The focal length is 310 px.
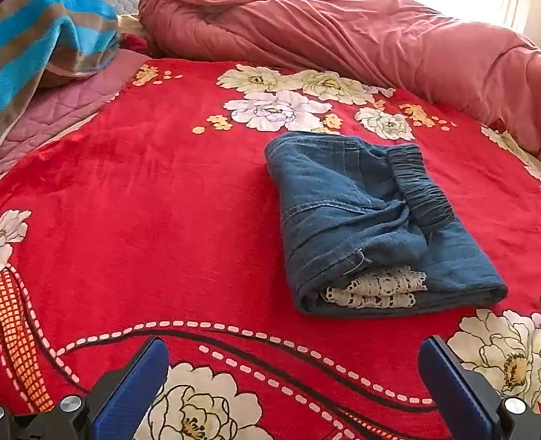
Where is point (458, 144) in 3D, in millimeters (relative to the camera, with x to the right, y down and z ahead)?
(331, -146, 471)

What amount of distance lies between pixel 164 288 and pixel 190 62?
58.7cm

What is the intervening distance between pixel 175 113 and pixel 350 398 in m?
0.43

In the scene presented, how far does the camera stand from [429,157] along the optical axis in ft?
1.35

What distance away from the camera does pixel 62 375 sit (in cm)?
14.2

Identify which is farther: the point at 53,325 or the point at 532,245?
the point at 532,245

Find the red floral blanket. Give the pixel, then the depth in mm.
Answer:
(142, 216), 259 mm

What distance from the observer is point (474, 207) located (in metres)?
0.33

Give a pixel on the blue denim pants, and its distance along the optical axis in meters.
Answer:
(372,227), 0.189 meters

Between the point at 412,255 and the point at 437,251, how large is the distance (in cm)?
7.0

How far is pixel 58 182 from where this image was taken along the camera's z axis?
296mm

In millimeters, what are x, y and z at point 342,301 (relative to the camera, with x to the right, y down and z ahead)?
(45, 50, 184)

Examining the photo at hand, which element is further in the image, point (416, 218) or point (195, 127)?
point (195, 127)

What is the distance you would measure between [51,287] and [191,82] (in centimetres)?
47.4

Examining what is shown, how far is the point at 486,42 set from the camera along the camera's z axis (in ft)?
1.78

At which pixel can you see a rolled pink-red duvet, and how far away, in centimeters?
(392, 51), 57.4 centimeters

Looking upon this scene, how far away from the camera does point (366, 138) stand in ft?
1.37

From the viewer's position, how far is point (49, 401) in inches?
5.11

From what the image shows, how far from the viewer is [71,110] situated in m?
0.46

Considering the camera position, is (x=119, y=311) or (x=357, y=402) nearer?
(x=357, y=402)
